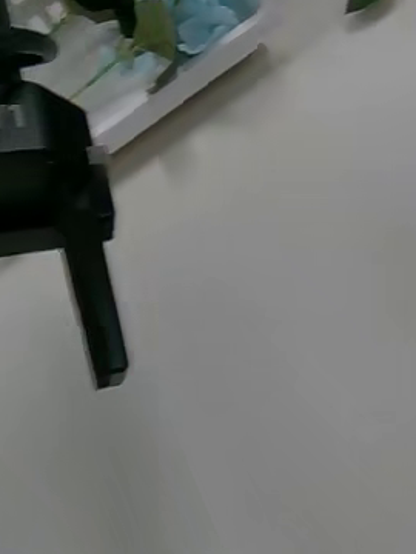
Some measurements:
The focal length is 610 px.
Measured from the camera, the spot at (413,273) sits behind the spot at (3,119) by 0.184 metres.
The spot at (413,273) lies at a distance from the spot at (3,119) of about 0.260 metres.
From where the picture was taken, the spot at (381,73) is about 0.467 metres away.
With the spot at (8,128) set to zero depth, the spot at (239,305) sits at 0.224 metres.
The real-world distance between the spot at (213,97) and the spot at (239,305) is approximately 0.220 metres.
The spot at (213,97) has a depth from the camera of 0.537 metres.
The camera's distance to the spot at (248,86) comes out to 0.524 metres.
